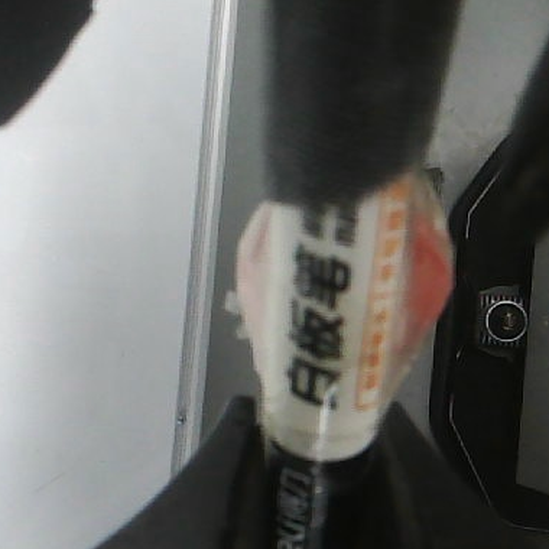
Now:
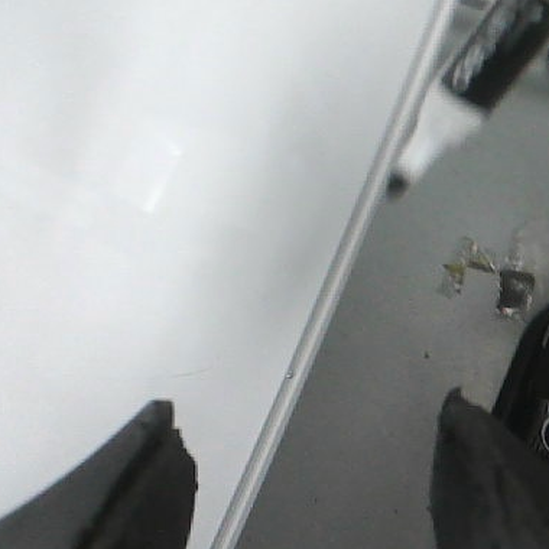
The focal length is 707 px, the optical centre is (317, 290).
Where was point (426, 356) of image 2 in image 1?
hidden
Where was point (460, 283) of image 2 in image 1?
hidden
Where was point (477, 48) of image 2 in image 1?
moved
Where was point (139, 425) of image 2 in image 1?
on the gripper
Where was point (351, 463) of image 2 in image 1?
hidden
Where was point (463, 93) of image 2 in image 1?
moved
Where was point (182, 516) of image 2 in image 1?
on the gripper
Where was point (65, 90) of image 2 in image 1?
out of view
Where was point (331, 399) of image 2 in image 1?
hidden
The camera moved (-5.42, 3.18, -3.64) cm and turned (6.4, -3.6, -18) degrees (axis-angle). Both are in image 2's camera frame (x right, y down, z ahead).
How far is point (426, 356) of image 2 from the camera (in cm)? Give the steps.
Match in image 1: hidden, so can't triangulate
Estimated depth ≈ 109.7 cm
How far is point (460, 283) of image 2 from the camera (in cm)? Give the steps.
Match in image 1: hidden, so can't triangulate
Estimated depth ≈ 111.4 cm
